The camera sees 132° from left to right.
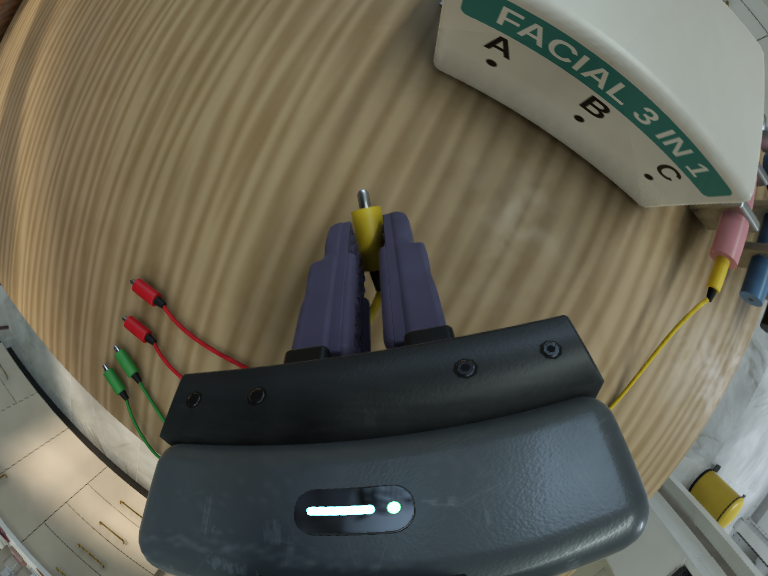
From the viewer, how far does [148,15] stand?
0.210 m

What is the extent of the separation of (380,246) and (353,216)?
0.018 meters

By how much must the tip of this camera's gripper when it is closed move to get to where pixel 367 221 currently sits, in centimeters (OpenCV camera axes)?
(-0.2, -0.9, -0.8)

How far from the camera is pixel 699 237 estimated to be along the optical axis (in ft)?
0.708

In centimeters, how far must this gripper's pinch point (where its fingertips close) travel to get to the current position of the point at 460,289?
10.8

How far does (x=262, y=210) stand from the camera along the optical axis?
238mm

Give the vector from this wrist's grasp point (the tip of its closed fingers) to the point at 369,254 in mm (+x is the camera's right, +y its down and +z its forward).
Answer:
(-1, 6, -6)

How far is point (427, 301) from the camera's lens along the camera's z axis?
0.092 metres

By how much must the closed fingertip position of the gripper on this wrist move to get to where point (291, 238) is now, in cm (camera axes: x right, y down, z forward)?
(-6.4, -1.7, 8.8)

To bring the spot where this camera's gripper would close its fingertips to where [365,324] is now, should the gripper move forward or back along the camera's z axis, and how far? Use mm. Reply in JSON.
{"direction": "back", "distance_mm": 28}

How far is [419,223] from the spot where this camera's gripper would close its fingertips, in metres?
0.090

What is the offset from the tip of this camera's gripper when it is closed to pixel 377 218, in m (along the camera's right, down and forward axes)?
(0.002, -0.010, -0.007)

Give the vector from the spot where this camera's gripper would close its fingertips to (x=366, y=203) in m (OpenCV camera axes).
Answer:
(-0.003, -0.018, -0.005)

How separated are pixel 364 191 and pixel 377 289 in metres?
0.045

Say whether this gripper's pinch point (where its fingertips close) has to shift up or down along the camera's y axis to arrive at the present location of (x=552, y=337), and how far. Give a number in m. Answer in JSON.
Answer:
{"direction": "down", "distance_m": 0.030}

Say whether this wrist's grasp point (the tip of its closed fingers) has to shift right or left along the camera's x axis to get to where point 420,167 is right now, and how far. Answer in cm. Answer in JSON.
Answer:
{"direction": "right", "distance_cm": 3.1}

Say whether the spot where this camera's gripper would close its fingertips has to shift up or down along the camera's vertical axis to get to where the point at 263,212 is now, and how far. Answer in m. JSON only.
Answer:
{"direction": "up", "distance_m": 0.037}

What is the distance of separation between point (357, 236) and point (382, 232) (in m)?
0.011

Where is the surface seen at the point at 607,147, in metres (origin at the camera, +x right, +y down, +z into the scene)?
(0.149, -0.094, 0.175)

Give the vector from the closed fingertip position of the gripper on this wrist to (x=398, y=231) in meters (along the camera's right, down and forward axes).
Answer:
(0.011, -0.001, -0.025)
